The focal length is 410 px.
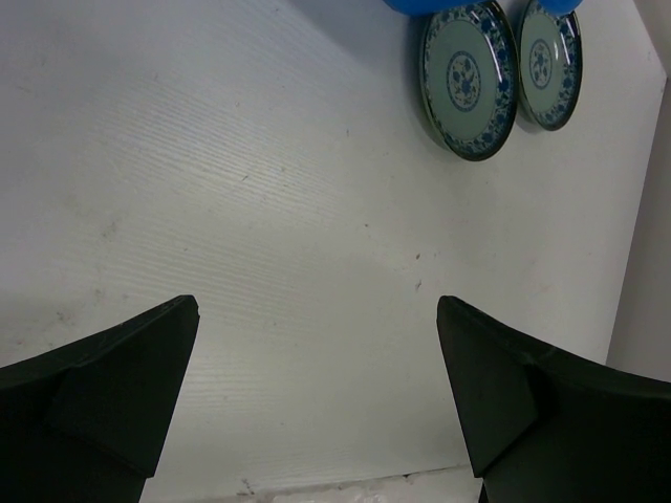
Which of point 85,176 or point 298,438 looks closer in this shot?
point 85,176

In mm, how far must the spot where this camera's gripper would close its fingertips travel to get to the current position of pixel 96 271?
133

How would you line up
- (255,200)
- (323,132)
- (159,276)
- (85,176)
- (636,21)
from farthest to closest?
(636,21) → (323,132) → (255,200) → (159,276) → (85,176)

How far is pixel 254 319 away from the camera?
269 millimetres

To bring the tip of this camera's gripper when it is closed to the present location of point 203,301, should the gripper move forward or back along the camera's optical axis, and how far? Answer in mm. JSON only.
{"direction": "forward", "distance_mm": 97}

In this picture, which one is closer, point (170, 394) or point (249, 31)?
point (170, 394)

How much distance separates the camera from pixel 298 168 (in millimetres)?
278

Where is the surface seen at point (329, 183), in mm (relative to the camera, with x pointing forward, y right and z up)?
(296, -6, 53)

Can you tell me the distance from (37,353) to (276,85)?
20.0 cm

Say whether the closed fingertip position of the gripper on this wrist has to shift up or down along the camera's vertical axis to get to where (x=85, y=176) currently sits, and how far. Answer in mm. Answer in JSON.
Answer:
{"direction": "up", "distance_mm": 57}

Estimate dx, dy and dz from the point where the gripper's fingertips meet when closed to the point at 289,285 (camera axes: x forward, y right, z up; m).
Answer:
(0.135, -0.028, -0.003)

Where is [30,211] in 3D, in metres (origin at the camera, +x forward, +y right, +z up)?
(0.190, -0.144, 0.022)

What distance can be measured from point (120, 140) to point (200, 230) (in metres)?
0.06

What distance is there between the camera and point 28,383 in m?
0.07

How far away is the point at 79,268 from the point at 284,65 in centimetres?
17.2

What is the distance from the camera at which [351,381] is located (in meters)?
0.33

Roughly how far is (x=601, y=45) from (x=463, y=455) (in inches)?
22.36

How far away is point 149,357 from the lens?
109 mm

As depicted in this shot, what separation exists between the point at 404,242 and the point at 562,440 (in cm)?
28.5

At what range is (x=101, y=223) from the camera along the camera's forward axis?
8.20 inches

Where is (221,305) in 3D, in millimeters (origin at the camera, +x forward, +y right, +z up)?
(254, -72, -30)

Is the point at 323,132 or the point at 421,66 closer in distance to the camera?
the point at 323,132

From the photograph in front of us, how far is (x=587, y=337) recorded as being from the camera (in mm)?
642

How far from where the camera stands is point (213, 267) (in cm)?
24.8

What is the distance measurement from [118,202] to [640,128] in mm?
819

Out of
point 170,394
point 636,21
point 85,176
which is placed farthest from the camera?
point 636,21

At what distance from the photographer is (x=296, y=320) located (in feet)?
0.95
